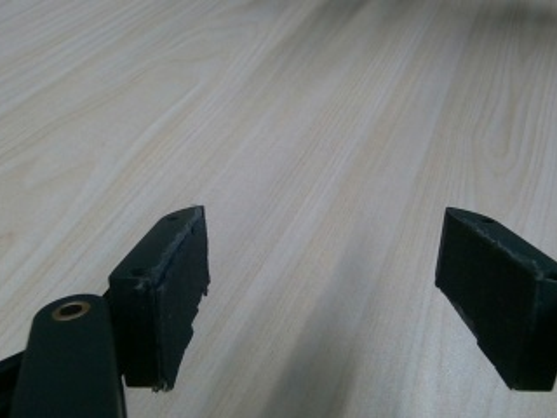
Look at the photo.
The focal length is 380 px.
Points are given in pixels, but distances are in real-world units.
### I want to know how far the spot at pixel [103, 397] is from the spot at pixel [483, 133].
Approx. 8.3 inches.

### The spot at pixel [79, 169] is how far from the camera?
Approx. 6.5 inches.

### Camera distance of the spot at pixel [61, 47]?
Approx. 8.3 inches.

### Depth to the spot at pixel [103, 397], please.
Approx. 1.9 inches.

### Okay, the spot at pixel [96, 307] versus the spot at pixel [483, 133]: which one's closer to the camera?
The spot at pixel [96, 307].

### How far is the spot at pixel [61, 47] from the spot at pixel [295, 394]?
Approx. 8.4 inches.

### distance from camera to the spot at pixel [295, 394]?
Approx. 4.8 inches.

### How far is the spot at pixel [242, 75] from the spot at pixel [79, 169]?
Approx. 3.9 inches.

